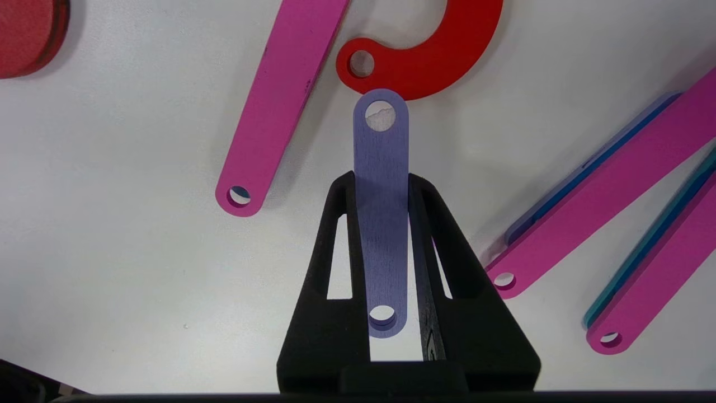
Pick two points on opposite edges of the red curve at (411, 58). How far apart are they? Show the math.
True span ≈ 5.8 cm
Edges: (346, 85), (498, 23)
Span in the image = √((498 − 346)² + (85 − 23)²) = 164 px
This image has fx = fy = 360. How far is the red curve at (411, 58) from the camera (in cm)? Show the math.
Depth = focal length × true span ÷ span in the image = 360 × 5.8 ÷ 164 = 12.7 cm
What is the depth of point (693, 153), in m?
0.145
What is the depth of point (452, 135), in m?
0.146
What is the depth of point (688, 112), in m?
0.130
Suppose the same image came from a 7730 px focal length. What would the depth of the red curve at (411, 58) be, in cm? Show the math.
Depth = focal length × true span ÷ span in the image = 7730 × 5.8 ÷ 164 = 273.4 cm
